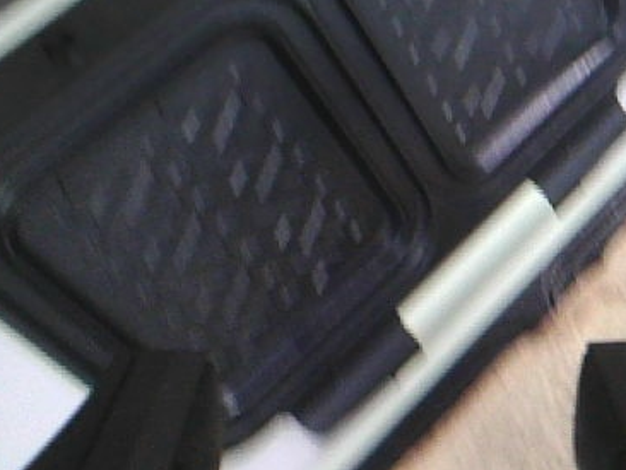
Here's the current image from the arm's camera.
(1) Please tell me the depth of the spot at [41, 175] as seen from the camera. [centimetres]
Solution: 23.0
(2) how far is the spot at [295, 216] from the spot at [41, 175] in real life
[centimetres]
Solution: 8.2
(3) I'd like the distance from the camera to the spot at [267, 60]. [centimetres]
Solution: 25.3
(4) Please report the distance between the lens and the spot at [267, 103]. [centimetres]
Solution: 25.9
